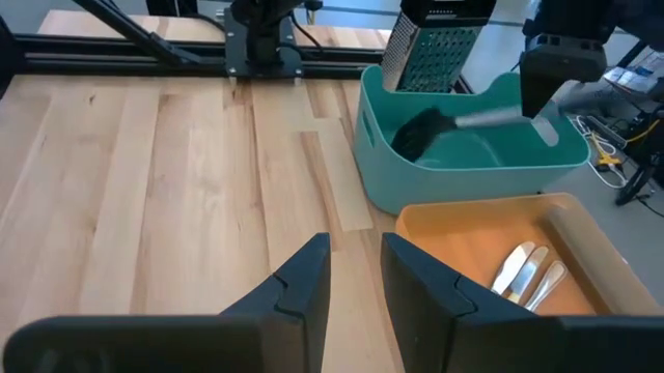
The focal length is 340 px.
Question: I need the depth offset of the metal grater at pixel [436, 42] relative to the spot at [333, 306], please.
a: 7.9 centimeters b: 3.8 centimeters
Answer: a

Question: Please tell me the depth of the spot at [80, 85] as seen from the camera.
a: 226.8 centimeters b: 486.3 centimeters c: 49.3 centimeters d: 105.7 centimeters
Answer: c

Question: How do the spot at [201, 286] and the spot at [582, 208] compare, which is closer to the camera?
a: the spot at [582, 208] b: the spot at [201, 286]
Answer: b

Question: Guess how far the spot at [540, 306] is from the lens.
a: 40.2 centimeters b: 20.1 centimeters c: 10.1 centimeters d: 80.3 centimeters
Answer: a

Question: How far does the spot at [100, 195] sit from the spot at [80, 85]?
a: 14.5 centimeters b: 9.8 centimeters c: 31.5 centimeters d: 21.4 centimeters
Answer: d

